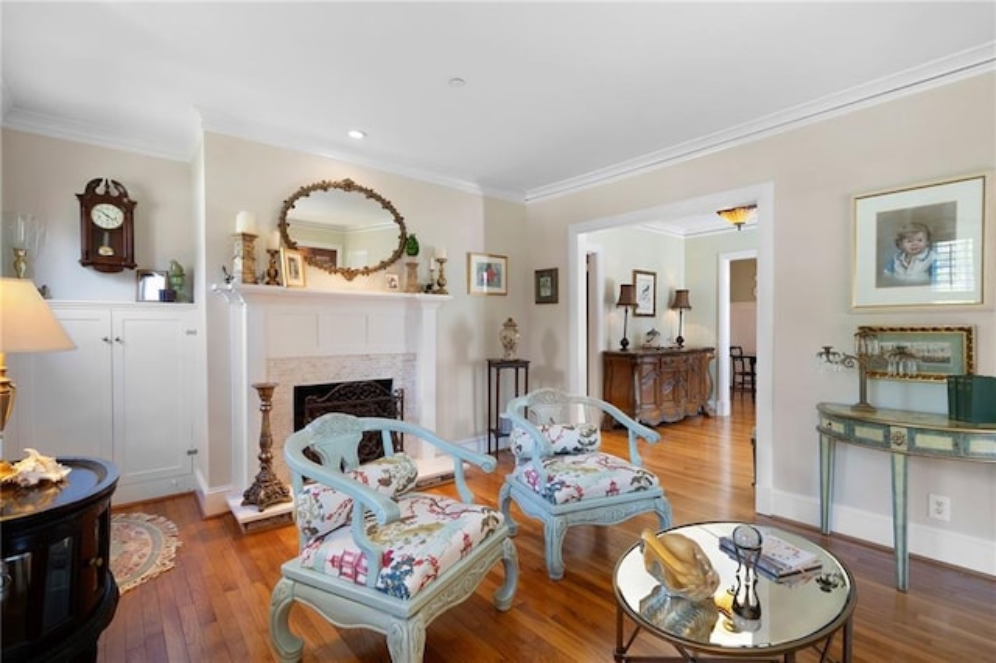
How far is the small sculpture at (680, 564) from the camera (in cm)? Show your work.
Opposite edges: (643, 531), (713, 595)
True size ~ 28.8 cm
Apparent size = sqrt((713 - 643)**2 + (595 - 531)**2) = 95 px
Focal length ~ 470 px
Distance = focal length * true size / apparent size = 470 * 28.8 / 95 = 142.5 cm
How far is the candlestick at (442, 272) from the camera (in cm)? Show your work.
Opposite edges: (441, 254), (441, 294)
True size ~ 34.5 cm
Apparent size = 294 - 254 = 40 px
Distance = focal length * true size / apparent size = 470 * 34.5 / 40 = 405.4 cm
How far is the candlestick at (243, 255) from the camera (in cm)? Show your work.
Opposite edges: (245, 232), (244, 283)
True size ~ 32.8 cm
Apparent size = sqrt((245 - 244)**2 + (283 - 232)**2) = 51 px
Distance = focal length * true size / apparent size = 470 * 32.8 / 51 = 302.3 cm
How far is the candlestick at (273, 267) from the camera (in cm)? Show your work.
Opposite edges: (274, 249), (272, 285)
True size ~ 24.3 cm
Apparent size = sqrt((274 - 272)**2 + (285 - 249)**2) = 36 px
Distance = focal length * true size / apparent size = 470 * 24.3 / 36 = 317.2 cm
